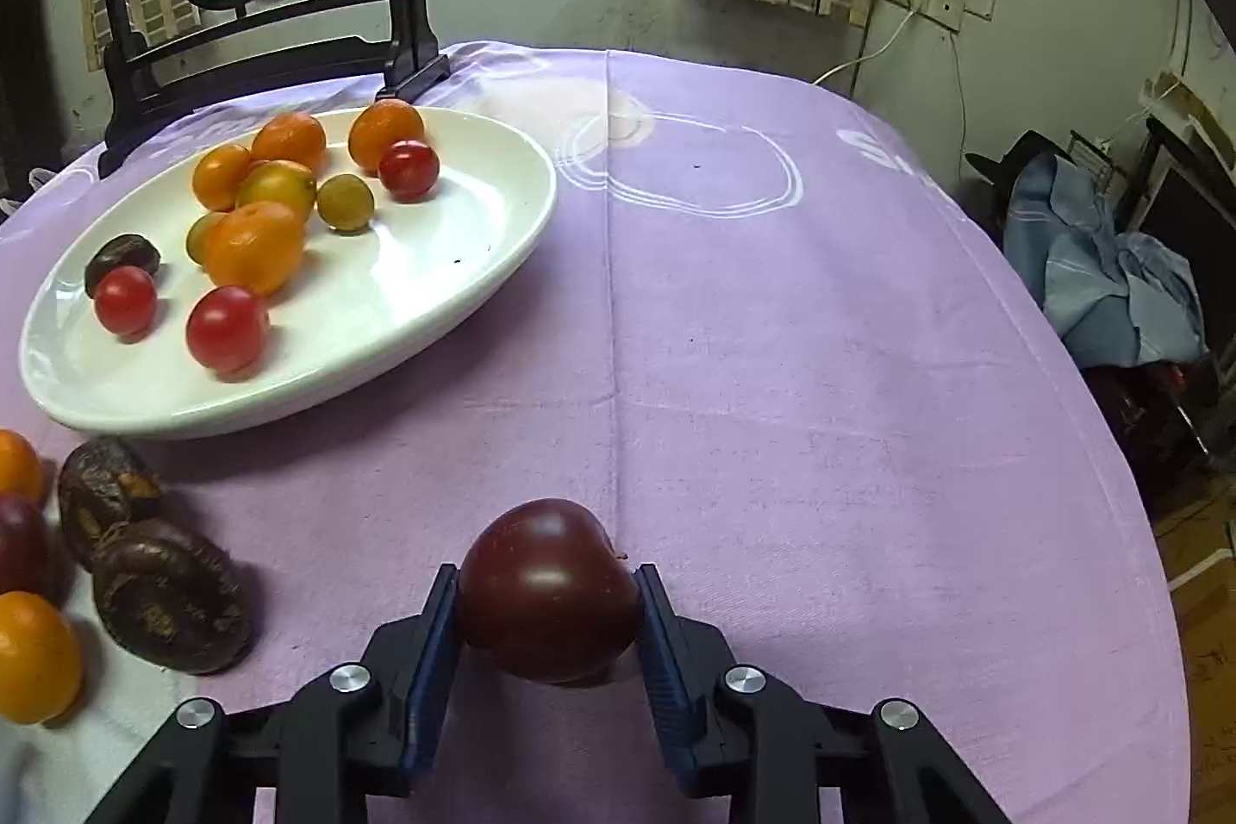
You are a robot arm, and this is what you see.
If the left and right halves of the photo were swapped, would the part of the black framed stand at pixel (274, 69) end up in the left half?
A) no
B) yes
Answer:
A
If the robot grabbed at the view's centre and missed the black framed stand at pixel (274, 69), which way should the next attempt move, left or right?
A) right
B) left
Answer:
B
